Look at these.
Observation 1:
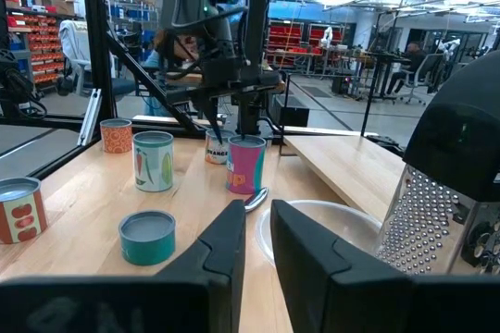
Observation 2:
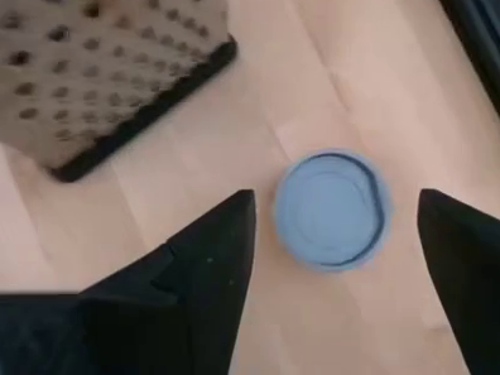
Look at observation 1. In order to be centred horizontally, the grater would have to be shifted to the left.
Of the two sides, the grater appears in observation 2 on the left.
